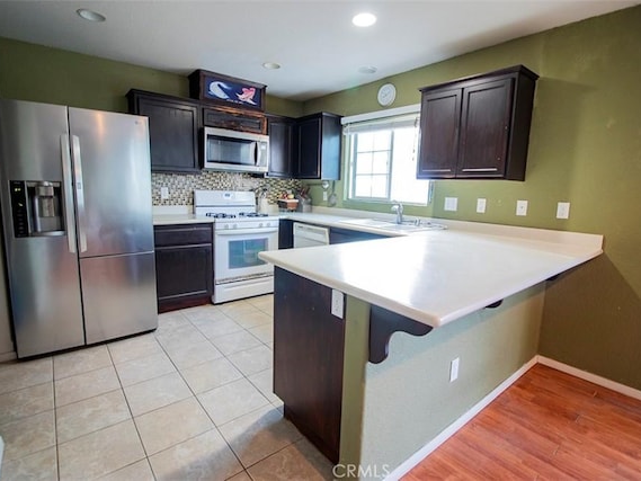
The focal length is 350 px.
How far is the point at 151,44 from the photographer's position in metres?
2.88

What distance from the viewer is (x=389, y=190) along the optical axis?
368 cm

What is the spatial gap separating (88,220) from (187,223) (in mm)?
854

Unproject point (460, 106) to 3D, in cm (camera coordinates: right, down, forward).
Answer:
(103, -99, 258)

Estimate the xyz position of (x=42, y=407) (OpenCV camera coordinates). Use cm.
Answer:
(-154, 92, 195)

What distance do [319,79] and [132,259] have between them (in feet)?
8.35

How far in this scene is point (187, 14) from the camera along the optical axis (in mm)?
2345

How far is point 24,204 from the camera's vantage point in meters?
2.31

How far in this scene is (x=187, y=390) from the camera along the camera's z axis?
6.99 feet

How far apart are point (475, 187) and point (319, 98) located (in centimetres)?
246

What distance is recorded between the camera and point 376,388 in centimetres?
136

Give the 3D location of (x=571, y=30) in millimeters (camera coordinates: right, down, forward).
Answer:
(1660, -1384, 2299)

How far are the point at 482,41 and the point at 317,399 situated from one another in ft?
8.98

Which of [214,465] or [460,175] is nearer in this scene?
[214,465]

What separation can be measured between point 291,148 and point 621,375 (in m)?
3.73

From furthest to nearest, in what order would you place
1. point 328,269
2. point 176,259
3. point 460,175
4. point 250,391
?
1. point 176,259
2. point 460,175
3. point 250,391
4. point 328,269

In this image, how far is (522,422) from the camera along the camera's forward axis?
1913 millimetres

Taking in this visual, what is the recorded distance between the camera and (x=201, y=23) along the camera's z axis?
8.12 ft

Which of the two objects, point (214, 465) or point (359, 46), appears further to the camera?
point (359, 46)

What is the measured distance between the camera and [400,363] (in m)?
1.45

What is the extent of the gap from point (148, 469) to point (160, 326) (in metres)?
1.68

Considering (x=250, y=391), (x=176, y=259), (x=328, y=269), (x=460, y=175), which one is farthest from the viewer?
(x=176, y=259)

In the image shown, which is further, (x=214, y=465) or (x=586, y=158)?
(x=586, y=158)
